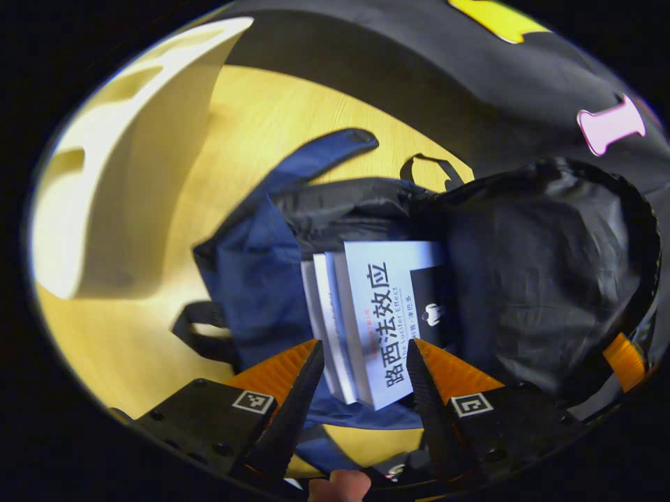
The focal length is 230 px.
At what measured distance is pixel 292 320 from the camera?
0.19 m

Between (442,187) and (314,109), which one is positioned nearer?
(314,109)

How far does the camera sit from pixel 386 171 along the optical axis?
0.34 meters

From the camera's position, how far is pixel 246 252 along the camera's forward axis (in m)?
0.18

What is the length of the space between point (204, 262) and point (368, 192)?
175mm

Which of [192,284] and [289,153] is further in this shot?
[289,153]

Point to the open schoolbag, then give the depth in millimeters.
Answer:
[255, 279], 178 millimeters

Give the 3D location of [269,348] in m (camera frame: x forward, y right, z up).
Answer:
(0.175, -0.062, -0.097)

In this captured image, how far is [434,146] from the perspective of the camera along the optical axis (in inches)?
17.53

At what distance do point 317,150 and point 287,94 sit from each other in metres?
0.17

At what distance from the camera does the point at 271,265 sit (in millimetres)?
186

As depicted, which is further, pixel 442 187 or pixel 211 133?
pixel 442 187

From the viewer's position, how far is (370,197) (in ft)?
0.72

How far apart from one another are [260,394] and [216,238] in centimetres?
15.2

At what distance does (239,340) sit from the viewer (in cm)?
16.6

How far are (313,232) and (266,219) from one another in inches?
2.01

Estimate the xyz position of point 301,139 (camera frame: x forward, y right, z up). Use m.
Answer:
(0.280, -0.054, 0.180)

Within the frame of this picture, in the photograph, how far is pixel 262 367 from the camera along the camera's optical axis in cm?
10.1
